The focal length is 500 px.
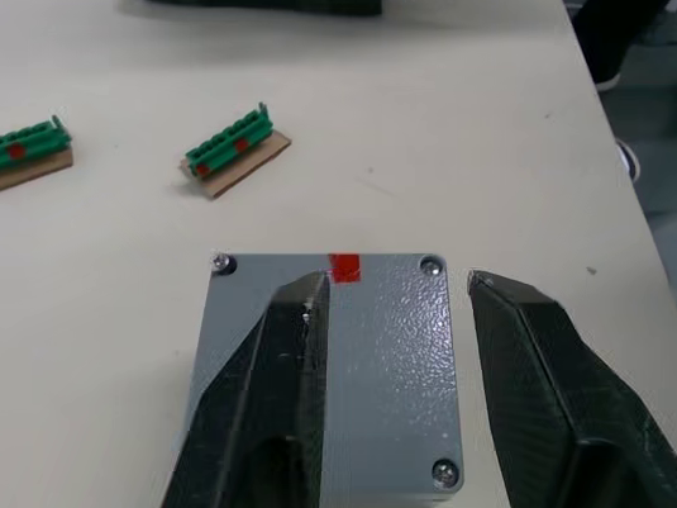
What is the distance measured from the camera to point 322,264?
0.494ft

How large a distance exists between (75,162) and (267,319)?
216mm

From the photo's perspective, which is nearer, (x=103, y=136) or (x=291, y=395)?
(x=291, y=395)

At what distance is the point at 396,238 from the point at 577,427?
0.522ft

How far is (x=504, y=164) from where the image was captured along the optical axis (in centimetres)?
23.2

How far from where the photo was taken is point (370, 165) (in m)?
0.238

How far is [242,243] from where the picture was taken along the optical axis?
0.218 meters

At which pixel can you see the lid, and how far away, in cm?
[341, 364], 13.4 cm

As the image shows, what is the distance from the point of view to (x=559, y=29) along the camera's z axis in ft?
0.937

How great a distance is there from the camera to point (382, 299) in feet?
0.469

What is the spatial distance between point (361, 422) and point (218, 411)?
7.1cm

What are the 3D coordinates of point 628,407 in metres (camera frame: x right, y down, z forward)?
(0.035, 0.019, 0.060)

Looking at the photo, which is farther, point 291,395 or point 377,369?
point 377,369

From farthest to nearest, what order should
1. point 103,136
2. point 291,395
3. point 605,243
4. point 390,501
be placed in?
point 103,136
point 605,243
point 390,501
point 291,395

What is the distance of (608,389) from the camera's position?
6.1 centimetres

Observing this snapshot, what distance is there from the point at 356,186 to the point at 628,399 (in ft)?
0.590

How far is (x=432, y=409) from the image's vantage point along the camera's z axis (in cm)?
12.7

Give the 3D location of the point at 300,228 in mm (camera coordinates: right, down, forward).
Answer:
(-17, -11, 221)
